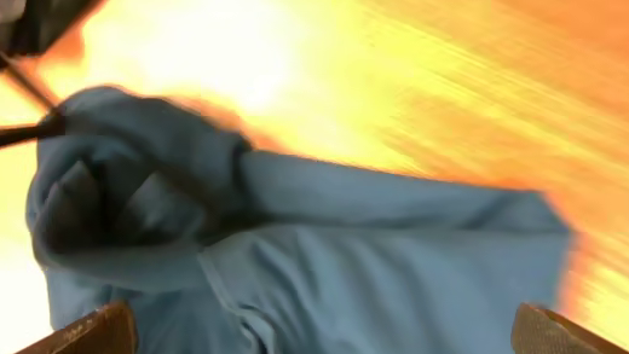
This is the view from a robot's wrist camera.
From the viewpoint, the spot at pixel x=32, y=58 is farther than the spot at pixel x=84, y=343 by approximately 12.2 inches.
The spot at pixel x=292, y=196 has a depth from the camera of 11.7 inches.
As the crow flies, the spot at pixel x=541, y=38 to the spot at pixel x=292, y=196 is 8.5 inches.
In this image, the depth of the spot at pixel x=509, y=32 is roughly 11.1 inches.
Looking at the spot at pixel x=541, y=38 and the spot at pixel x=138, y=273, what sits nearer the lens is the spot at pixel x=138, y=273.
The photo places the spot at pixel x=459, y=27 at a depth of 11.5 inches.
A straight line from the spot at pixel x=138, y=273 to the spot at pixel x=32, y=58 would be 11.1 inches long.
